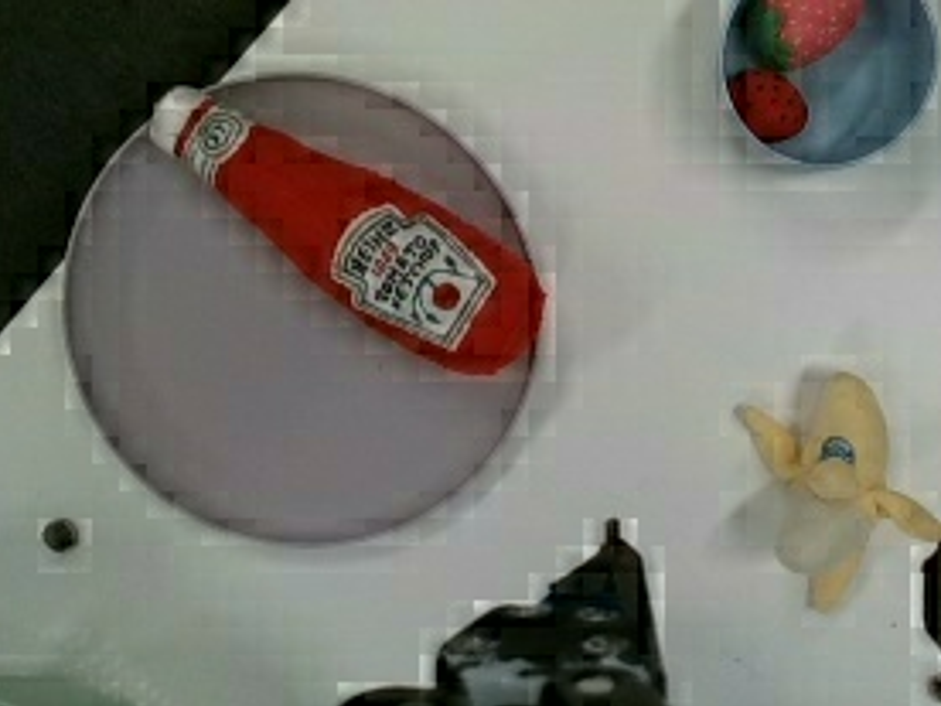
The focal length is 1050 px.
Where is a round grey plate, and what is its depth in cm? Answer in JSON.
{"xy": [294, 431], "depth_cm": 55.2}
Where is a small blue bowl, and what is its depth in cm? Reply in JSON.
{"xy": [884, 86], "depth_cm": 53.3}
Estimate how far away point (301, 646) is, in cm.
55.5
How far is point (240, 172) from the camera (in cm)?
53.3
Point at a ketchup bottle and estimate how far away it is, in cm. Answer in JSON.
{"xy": [434, 284], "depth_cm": 50.6}
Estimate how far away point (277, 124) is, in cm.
55.7
